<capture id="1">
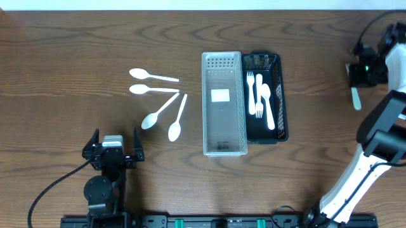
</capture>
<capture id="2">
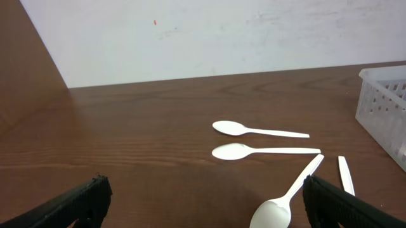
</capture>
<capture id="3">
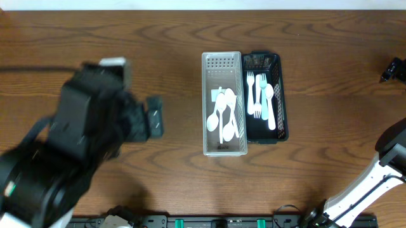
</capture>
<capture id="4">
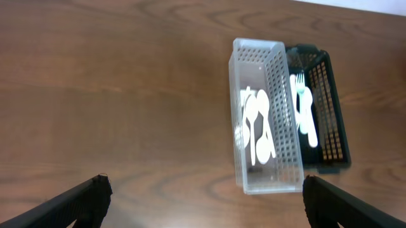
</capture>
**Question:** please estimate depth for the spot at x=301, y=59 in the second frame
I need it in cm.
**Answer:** 55.2

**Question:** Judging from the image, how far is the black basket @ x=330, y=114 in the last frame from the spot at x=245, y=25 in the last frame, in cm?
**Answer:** 33.9

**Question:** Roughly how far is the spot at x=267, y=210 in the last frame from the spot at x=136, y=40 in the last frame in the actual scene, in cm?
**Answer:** 52.9

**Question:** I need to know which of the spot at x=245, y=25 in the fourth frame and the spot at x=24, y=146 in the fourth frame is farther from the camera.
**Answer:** spot at x=245, y=25 in the fourth frame

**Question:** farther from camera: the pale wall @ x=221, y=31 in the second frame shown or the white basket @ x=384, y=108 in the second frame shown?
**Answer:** pale wall

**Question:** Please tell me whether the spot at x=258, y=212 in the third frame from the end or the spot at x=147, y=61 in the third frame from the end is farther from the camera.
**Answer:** spot at x=147, y=61 in the third frame from the end

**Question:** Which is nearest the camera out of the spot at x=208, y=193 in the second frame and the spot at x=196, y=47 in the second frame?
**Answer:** spot at x=208, y=193 in the second frame

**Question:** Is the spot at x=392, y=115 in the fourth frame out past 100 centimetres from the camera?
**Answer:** No.

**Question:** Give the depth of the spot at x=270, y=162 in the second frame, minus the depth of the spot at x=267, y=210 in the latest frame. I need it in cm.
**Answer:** -15.7

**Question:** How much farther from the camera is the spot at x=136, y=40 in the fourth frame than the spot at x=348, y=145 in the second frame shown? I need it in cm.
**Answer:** 21.2

